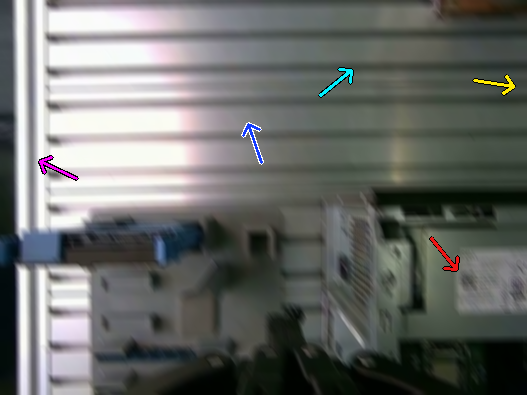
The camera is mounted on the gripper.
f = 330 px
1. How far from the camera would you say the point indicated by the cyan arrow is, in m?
Roughly 0.38 m.
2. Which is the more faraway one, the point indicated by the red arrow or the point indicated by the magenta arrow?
The point indicated by the magenta arrow.
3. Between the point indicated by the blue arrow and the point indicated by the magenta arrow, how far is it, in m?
Roughly 0.25 m.
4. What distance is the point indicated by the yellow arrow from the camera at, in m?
Roughly 0.38 m.
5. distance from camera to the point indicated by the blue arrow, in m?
Roughly 0.38 m.
